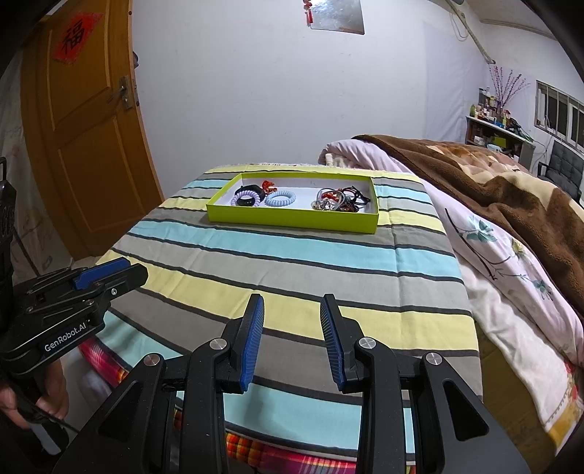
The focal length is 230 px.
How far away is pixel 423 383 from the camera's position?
0.058 metres

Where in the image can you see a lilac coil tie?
(249, 197)

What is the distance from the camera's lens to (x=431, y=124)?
146.9 centimetres

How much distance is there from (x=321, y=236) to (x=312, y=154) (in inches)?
50.82

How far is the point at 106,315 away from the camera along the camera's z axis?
0.218 meters

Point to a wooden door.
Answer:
(84,146)

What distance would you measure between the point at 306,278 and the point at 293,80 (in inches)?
53.76

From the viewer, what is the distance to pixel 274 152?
4.564 ft

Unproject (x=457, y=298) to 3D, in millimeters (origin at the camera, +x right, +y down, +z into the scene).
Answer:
(198, 63, 206)

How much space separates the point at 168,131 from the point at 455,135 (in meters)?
2.469

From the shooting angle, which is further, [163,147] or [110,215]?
[163,147]

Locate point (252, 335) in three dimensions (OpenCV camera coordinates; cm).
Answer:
(-1.6, 3.9, 8.9)

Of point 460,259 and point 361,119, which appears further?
point 361,119

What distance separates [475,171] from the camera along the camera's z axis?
0.579 metres

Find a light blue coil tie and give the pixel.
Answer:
[280,199]

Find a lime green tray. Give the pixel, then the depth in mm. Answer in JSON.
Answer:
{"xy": [292, 218], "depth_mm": 333}

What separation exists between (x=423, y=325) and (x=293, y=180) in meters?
0.366

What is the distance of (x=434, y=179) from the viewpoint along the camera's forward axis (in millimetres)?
568

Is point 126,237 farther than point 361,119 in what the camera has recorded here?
No

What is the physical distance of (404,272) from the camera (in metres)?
0.250

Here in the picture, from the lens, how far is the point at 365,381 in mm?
65
